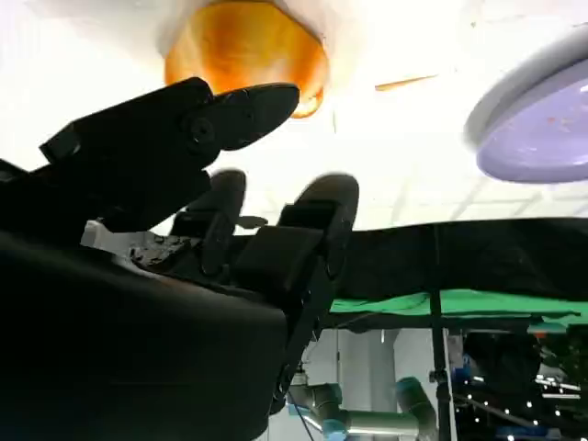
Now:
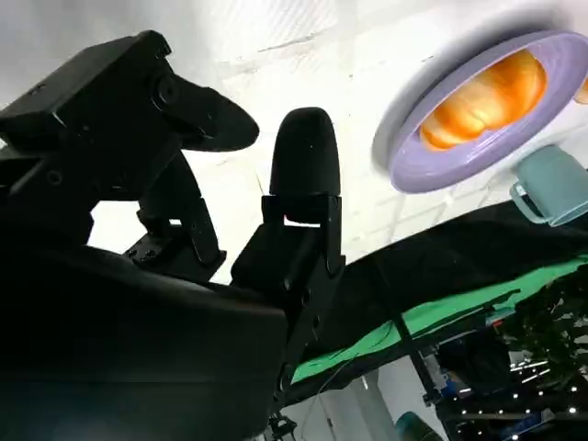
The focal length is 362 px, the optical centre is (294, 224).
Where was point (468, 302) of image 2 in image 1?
[516, 305]
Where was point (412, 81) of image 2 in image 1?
[550, 52]
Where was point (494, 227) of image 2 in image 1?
[583, 241]
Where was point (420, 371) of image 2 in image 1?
[436, 348]
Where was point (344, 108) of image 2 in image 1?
[452, 64]
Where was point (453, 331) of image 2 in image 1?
[489, 324]
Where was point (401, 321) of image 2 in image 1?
[438, 297]
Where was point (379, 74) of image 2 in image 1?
[510, 34]
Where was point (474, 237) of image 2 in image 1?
[554, 244]
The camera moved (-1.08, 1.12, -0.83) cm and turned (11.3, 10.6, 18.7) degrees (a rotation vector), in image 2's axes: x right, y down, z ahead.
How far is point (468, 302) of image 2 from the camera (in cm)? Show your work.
In image 1: (516, 305)
Lens distortion: small
Corrected for the turn = (516, 305) rotated by (-11.3, -10.6, -18.7) degrees = (464, 308)
Shift in y = 308 - 302 = 6 px, too small to triangulate
Depth by eye: about 94.2 cm
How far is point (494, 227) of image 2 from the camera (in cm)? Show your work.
In image 1: (583, 241)
Lens distortion: small
Corrected for the turn = (583, 241) rotated by (-11.3, -10.6, -18.7) degrees = (491, 232)
Shift in y = 232 - 227 = 5 px, too small to triangulate
Depth by eye: about 91.8 cm
